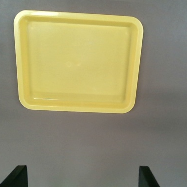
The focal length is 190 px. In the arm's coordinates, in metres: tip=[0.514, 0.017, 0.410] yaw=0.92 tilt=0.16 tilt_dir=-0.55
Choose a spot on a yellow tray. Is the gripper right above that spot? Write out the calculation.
Yellow tray: pixel (77, 15)
Spot straight below the gripper: (90, 83)
Error right in the image ≈ -0.029 m
Error up in the image ≈ 0.180 m
Image right, in the arm's axes = (cos(yaw), sin(yaw)) = (cos(0.92), sin(0.92)) = (0.606, 0.796)
Image up, in the arm's axes = (-sin(yaw), cos(yaw)) = (-0.796, 0.606)
Move = error right × image right + error up × image up = -0.029 × (0.606, 0.796) + 0.180 × (-0.796, 0.606) = (-0.161, 0.086) m
New position = tip + move = (0.514, 0.017) + (-0.161, 0.086) = (0.353, 0.103) m
Distance to move = √((-0.161)² + 0.086²) = 0.183 m
Lined up (within 0.02 m)? 0.183 ≥ 0.02, so no
